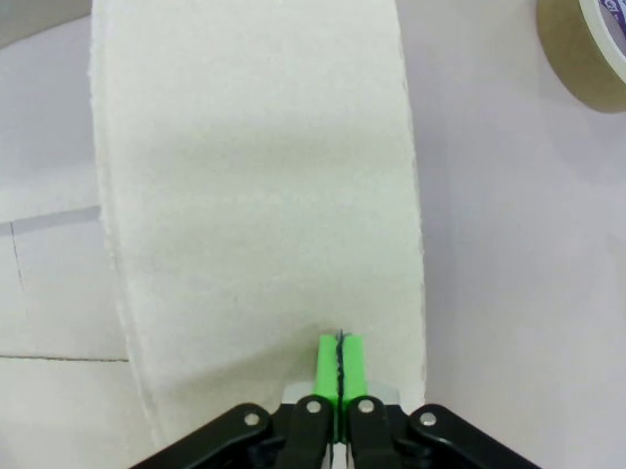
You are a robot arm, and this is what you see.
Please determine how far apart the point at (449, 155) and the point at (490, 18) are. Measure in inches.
My estimate is 3.8 in.
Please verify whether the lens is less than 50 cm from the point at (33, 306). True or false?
true
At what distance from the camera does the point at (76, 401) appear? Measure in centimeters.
Approximately 23.0 cm.
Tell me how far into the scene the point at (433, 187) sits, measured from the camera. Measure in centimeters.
22.4 cm, roughly.
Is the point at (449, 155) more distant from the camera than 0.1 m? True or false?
true
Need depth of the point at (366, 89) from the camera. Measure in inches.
4.9 in.
